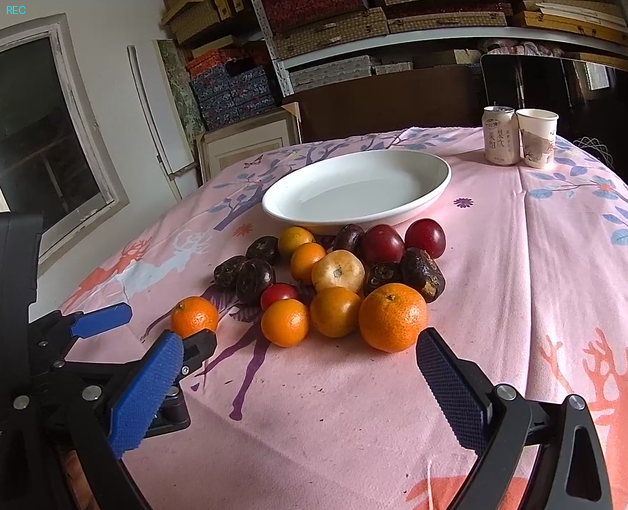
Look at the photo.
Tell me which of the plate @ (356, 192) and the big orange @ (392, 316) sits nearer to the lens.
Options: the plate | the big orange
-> the big orange
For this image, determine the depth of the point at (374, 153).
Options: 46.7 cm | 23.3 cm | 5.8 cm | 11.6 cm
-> 46.7 cm
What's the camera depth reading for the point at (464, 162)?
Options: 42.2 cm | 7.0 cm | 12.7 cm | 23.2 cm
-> 42.2 cm
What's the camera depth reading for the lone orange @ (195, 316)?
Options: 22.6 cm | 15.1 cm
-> 22.6 cm
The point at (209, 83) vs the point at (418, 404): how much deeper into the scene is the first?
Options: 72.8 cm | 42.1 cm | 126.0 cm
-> 126.0 cm
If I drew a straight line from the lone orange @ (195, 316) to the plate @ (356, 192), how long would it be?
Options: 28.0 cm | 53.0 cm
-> 28.0 cm
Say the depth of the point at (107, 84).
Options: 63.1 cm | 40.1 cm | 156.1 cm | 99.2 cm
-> 99.2 cm
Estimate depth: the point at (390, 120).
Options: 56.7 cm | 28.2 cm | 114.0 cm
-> 114.0 cm
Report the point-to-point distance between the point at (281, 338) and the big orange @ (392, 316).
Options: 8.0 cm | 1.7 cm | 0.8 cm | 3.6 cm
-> 8.0 cm
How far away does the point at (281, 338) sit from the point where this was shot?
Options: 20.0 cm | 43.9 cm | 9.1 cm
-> 20.0 cm
